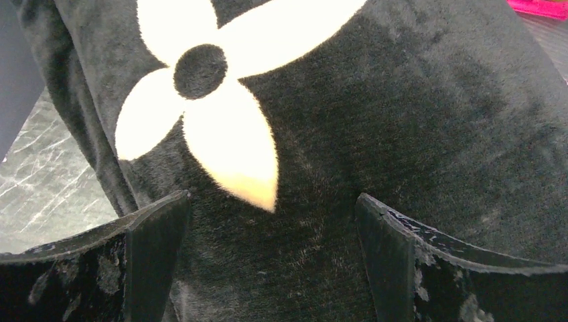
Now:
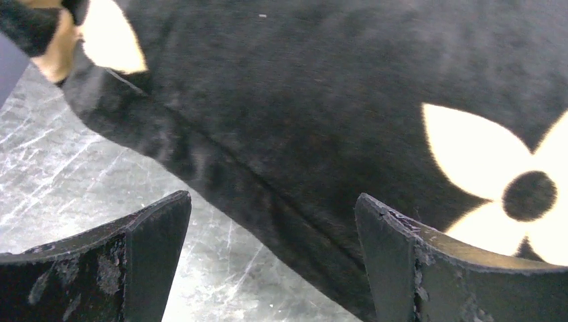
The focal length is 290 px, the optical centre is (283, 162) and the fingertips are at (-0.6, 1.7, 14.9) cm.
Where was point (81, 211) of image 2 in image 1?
[103, 211]
